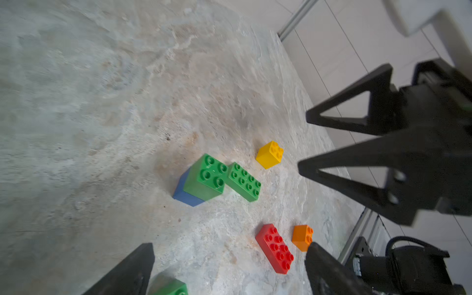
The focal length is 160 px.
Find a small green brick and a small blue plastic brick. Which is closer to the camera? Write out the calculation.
Small green brick: at (204, 185), depth ≈ 15.8 cm
Small blue plastic brick: at (184, 197), depth ≈ 19.4 cm
Compare the depths: 15.8 < 19.4
Closer to the camera: small green brick
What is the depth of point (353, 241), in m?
0.409
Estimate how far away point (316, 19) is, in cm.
62.2
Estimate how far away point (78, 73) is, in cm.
19.7
